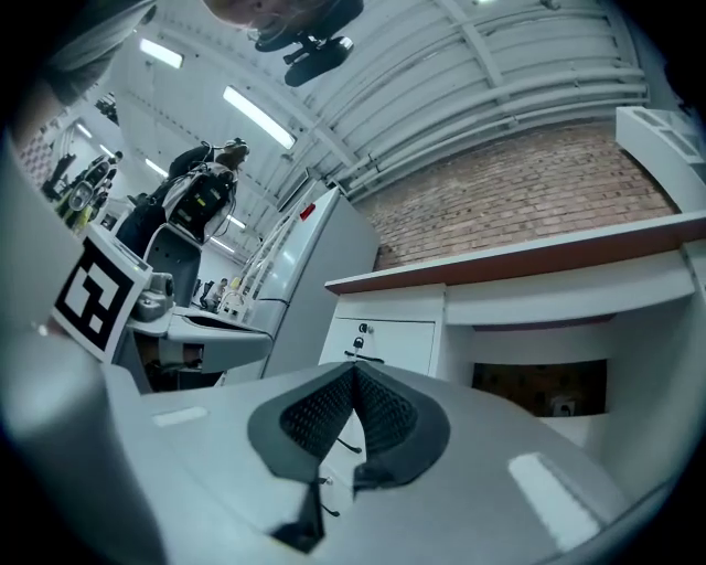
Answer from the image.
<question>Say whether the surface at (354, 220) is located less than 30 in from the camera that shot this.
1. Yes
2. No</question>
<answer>2</answer>
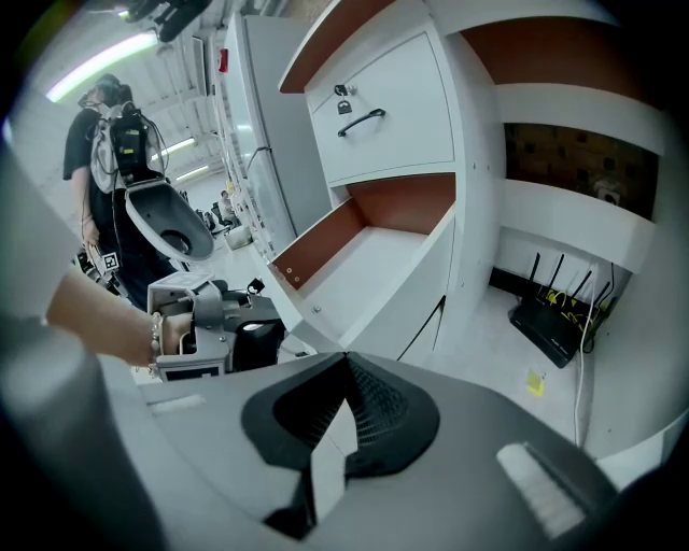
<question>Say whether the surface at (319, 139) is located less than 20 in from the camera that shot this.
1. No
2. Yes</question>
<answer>2</answer>
